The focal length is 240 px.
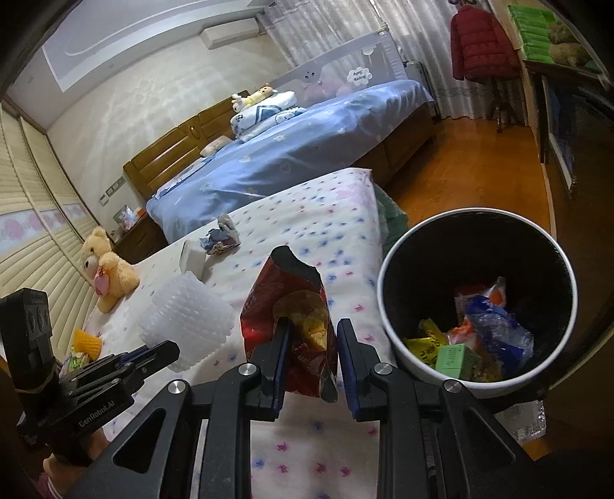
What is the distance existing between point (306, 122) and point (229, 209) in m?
0.457

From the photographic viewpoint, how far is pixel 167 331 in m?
0.149

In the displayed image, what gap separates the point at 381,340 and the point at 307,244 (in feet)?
0.456

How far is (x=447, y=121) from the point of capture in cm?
159.3

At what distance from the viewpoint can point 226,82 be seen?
76.21 inches

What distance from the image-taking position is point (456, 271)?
0.258 metres

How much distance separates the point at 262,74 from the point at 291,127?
2323 mm

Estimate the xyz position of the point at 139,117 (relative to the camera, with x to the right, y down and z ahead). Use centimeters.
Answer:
(-164.0, -141.2, 150.2)

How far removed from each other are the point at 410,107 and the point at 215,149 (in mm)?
1728

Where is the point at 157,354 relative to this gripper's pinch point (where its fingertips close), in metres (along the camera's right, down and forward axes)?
(-0.115, 0.031, 0.012)

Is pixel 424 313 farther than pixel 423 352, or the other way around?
pixel 424 313

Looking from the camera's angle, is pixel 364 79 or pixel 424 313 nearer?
pixel 424 313

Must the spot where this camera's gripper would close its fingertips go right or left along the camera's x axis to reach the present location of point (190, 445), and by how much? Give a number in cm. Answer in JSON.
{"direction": "left", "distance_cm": 3.8}

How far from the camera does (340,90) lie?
1570 millimetres

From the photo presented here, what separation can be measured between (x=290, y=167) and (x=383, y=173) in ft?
1.801

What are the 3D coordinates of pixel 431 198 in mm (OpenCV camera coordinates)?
(550, -302, 952)

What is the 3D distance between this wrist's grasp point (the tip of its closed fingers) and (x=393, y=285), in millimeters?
120

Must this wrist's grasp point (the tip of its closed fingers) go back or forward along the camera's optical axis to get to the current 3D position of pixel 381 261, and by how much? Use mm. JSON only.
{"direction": "forward", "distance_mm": 100}

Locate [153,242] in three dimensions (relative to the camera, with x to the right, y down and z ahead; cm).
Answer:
(-136.4, -19.5, 174.3)

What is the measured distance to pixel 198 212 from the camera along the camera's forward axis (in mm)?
582

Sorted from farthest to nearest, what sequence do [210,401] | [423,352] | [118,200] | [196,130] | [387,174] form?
[196,130] → [118,200] → [387,174] → [423,352] → [210,401]

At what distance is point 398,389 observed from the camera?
6.5 centimetres

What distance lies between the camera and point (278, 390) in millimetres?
71

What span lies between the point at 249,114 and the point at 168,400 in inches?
71.91

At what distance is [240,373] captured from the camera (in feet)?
0.240

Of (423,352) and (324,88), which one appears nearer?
(423,352)

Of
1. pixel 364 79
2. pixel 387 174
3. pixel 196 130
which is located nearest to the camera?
pixel 387 174
